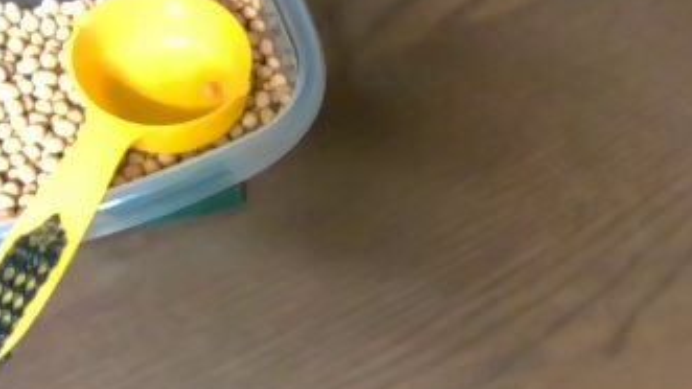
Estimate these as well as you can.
[request] Do you think the yellow scoop at pixel [120, 128] or point [571, 339] is closer to the camera? Answer in a sentence.
[reply] It looks like the yellow scoop at pixel [120, 128] is nearer.
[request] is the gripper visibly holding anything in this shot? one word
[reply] no
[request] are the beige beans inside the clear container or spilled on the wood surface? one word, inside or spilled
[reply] inside
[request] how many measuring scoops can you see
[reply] just one
[request] Compute the norm of the vector from point [571, 339] to point [647, 3]. Tell me briefly.
[reply] Approximately 19 centimetres.
[request] Which of these is closer to the viewer: point [561, 367] or point [153, 149]? Answer in a sentence.
[reply] The closer one is point [153, 149].
